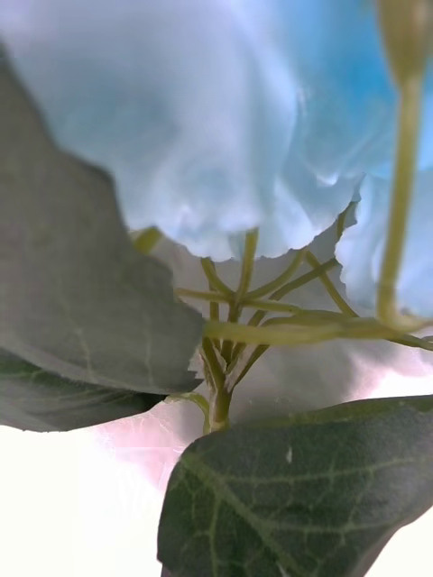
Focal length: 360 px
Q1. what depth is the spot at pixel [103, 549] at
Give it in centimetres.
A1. 11.8 centimetres

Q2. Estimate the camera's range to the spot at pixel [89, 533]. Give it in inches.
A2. 4.6 inches

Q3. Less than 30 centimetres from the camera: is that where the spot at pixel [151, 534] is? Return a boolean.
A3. true

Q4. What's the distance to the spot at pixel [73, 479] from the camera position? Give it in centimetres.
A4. 10.8 centimetres

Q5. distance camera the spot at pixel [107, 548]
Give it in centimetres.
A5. 11.8 centimetres

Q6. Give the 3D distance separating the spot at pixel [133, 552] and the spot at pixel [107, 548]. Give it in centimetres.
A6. 0.9 centimetres

